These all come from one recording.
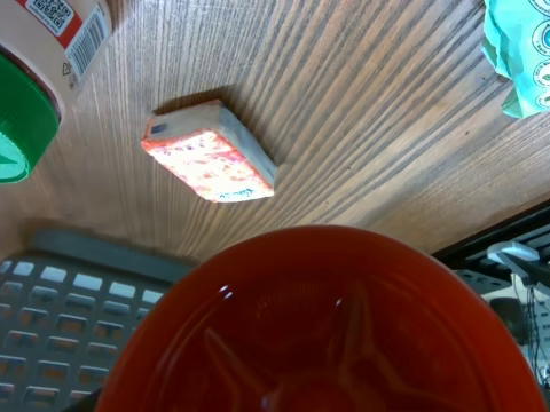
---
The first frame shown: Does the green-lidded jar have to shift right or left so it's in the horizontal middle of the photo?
right
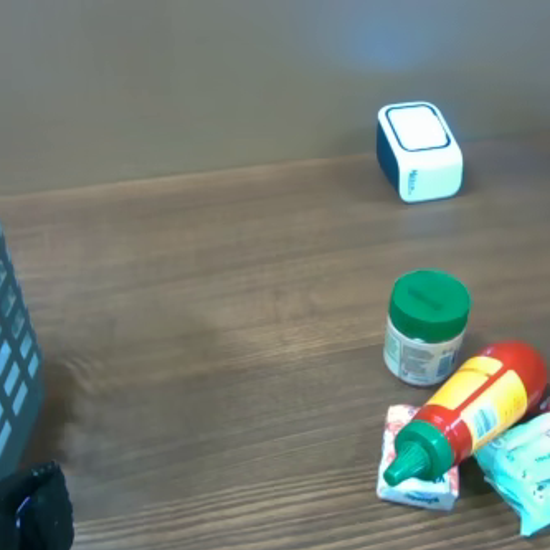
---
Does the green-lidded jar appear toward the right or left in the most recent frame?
right
